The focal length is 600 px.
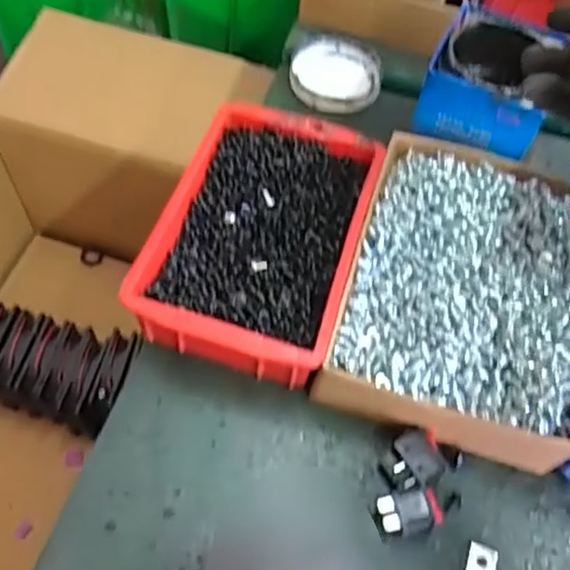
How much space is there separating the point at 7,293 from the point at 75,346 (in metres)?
0.18

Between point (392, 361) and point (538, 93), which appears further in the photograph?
point (392, 361)

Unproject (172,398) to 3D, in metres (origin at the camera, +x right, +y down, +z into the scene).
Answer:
(-0.075, 0.076, 0.399)

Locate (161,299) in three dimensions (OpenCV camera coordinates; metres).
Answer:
(-0.080, 0.009, 0.389)

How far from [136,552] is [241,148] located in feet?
0.93

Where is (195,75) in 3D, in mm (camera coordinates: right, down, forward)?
(-108, -253, 725)

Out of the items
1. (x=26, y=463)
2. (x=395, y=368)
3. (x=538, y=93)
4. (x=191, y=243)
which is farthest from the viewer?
(x=26, y=463)

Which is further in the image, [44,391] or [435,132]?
[44,391]

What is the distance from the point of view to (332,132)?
46.2cm

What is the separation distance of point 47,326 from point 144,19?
0.43m

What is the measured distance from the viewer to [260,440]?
388mm

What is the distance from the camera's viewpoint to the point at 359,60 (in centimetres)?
58.7

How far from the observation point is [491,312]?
393mm

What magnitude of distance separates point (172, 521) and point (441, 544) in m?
0.16

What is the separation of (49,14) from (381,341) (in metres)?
0.59

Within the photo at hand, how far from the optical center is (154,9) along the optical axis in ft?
2.58

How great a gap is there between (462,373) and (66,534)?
25.4cm

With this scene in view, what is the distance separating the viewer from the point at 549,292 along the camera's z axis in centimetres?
40.9

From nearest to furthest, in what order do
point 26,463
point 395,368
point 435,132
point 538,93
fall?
point 538,93 → point 395,368 → point 435,132 → point 26,463

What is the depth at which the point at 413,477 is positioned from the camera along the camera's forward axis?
1.200 feet

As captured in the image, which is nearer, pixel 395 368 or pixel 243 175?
pixel 395 368

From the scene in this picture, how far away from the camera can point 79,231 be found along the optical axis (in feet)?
2.72

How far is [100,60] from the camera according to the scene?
0.71 m
